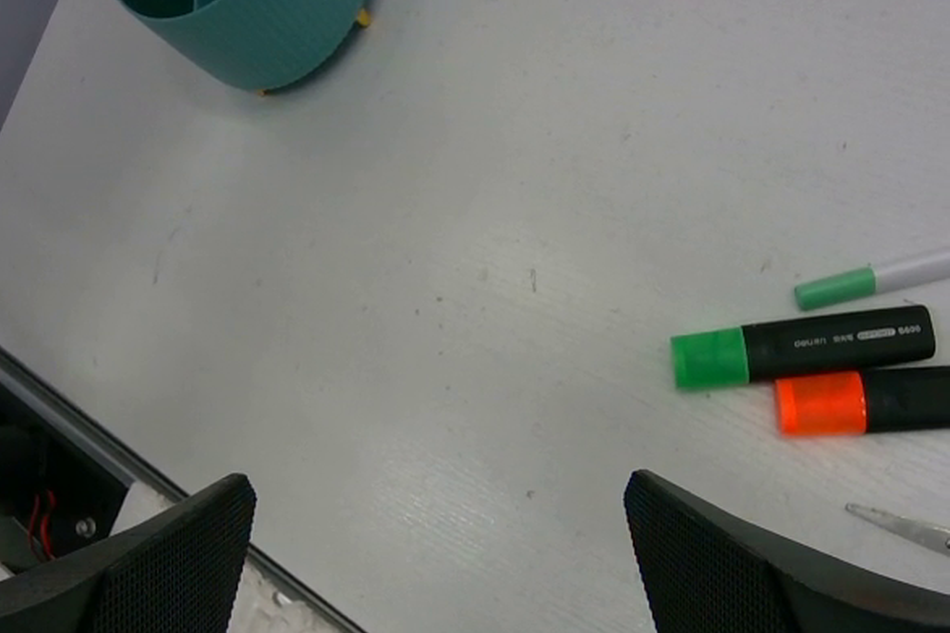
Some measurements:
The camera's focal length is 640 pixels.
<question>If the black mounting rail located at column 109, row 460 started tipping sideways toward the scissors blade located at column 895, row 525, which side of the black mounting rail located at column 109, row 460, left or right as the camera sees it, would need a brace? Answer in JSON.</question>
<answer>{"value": "right"}</answer>
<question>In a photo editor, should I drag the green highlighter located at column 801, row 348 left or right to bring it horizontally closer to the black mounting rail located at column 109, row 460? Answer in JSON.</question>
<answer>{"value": "left"}</answer>
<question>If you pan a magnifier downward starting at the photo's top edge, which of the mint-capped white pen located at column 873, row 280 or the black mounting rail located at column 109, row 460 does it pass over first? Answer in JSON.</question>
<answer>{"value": "the mint-capped white pen"}</answer>
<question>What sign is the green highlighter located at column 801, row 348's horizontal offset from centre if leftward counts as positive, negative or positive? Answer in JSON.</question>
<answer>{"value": "negative"}</answer>
